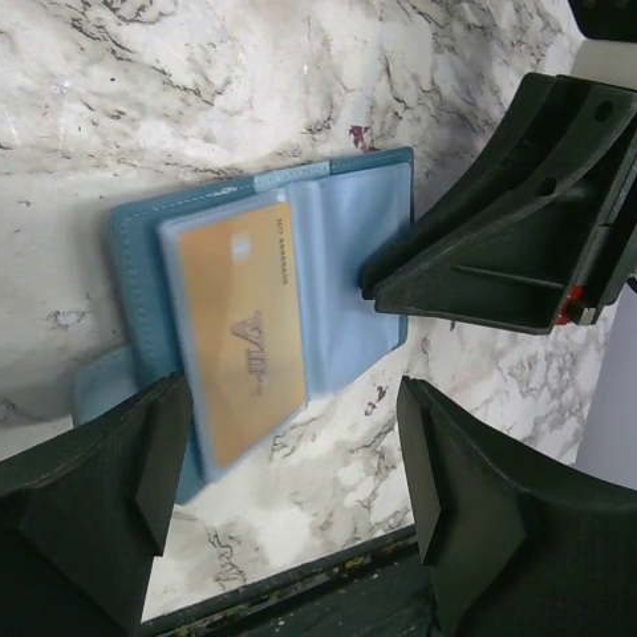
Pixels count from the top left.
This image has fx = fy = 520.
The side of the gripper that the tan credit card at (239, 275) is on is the left.
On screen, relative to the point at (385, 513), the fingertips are higher.
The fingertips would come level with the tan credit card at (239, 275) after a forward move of 46 millimetres.
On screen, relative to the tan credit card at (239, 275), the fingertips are lower.
